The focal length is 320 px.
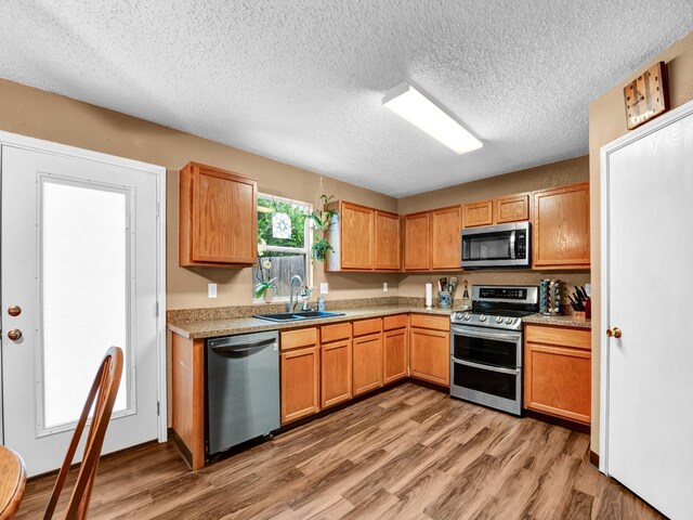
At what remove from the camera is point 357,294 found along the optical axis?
427cm

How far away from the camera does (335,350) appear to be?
306 centimetres

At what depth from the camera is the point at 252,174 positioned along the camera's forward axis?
3.22 m

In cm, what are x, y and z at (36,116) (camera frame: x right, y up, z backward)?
(-203, 94, -208)

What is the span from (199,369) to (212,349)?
15cm

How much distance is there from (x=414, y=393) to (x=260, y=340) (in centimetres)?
201

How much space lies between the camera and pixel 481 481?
2.03 m

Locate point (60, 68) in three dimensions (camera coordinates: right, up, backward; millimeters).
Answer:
(-1706, 1138, -1898)

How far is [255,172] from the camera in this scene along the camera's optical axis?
323cm

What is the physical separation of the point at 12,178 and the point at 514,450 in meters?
3.90

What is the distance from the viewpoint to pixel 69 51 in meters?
1.75

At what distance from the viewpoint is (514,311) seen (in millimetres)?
3436

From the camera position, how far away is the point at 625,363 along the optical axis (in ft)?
6.48

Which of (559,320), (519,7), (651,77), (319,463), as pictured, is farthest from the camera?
(559,320)

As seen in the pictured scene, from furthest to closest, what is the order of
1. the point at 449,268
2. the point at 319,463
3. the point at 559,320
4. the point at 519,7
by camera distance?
the point at 449,268 → the point at 559,320 → the point at 319,463 → the point at 519,7

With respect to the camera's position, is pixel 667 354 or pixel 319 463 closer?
pixel 667 354

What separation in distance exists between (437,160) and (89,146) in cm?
305

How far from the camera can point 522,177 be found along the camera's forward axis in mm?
3699

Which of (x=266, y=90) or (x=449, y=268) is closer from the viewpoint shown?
(x=266, y=90)

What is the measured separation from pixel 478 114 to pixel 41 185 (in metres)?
3.09

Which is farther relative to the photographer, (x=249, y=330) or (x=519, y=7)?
(x=249, y=330)

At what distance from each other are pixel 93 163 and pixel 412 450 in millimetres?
3135

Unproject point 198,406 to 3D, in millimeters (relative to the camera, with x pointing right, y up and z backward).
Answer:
(-1003, -995, -2162)
